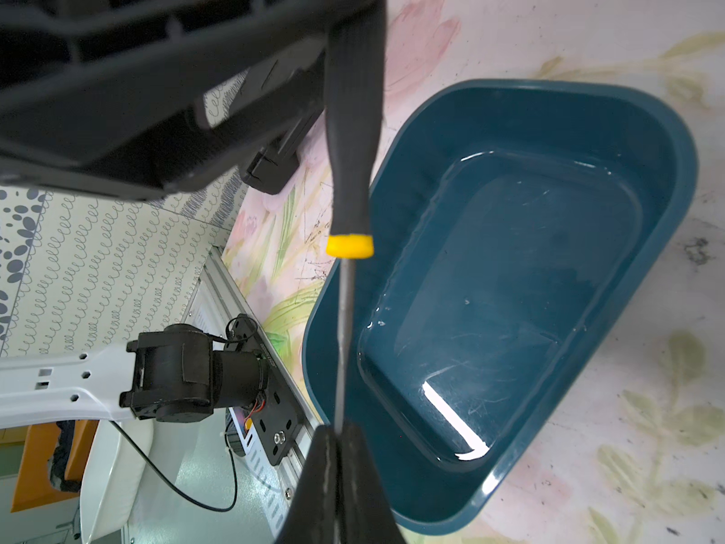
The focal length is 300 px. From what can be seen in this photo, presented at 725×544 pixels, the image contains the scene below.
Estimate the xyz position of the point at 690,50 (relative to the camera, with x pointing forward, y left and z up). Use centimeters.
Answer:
(19.2, -18.8, 12.0)

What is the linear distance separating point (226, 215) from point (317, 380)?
0.47 meters

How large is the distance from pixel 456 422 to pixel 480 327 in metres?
0.07

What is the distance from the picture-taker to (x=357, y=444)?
0.270 ft

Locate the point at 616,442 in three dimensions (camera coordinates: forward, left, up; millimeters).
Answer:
(182, -137, -87)

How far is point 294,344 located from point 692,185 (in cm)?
34.1

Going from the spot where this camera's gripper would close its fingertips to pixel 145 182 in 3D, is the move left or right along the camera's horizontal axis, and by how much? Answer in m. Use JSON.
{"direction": "left", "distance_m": 0.055}

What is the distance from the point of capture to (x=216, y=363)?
340mm

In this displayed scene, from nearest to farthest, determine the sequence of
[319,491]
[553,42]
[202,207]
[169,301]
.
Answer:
1. [319,491]
2. [553,42]
3. [202,207]
4. [169,301]

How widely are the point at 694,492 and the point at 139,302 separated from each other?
28.12 inches

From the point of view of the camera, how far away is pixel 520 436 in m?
0.15

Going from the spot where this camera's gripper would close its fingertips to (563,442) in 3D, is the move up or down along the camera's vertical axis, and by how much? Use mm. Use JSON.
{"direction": "down", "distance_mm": 46}

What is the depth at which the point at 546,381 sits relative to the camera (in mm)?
202

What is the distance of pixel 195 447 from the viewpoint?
469 mm

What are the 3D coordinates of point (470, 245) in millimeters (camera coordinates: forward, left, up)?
(250, -84, 20)

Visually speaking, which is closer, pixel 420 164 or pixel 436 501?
pixel 436 501

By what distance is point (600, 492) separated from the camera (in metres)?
0.18

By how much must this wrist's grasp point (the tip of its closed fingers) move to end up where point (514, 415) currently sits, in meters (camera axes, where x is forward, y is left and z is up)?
(0.115, -0.106, -0.038)

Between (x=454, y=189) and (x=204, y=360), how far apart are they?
0.30m

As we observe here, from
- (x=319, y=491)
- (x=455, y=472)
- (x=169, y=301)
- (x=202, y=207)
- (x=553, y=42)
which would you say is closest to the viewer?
(x=319, y=491)

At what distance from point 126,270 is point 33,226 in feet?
0.46

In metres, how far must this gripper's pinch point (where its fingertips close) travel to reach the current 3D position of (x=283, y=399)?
0.28

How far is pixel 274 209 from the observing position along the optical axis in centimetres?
46.4

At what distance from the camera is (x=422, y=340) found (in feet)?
0.86

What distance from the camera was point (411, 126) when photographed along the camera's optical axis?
0.23m

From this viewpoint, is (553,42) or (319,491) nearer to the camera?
(319,491)

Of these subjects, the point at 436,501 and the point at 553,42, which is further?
the point at 553,42
